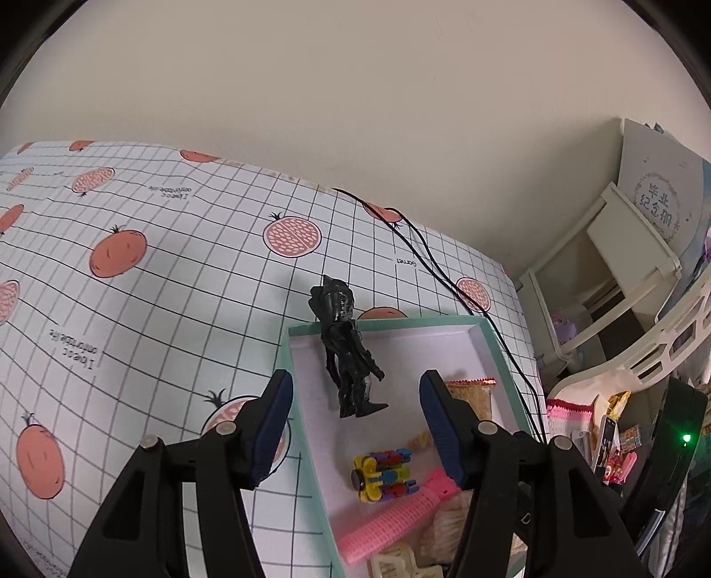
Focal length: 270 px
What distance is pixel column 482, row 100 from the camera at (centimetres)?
27.0 centimetres
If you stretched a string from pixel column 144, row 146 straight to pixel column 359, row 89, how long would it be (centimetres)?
33.7 centimetres
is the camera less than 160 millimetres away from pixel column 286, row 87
no
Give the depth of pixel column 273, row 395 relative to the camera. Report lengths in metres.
0.093 metres
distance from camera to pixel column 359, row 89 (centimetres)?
28.1 centimetres
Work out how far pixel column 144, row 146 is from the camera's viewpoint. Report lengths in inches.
10.8 inches
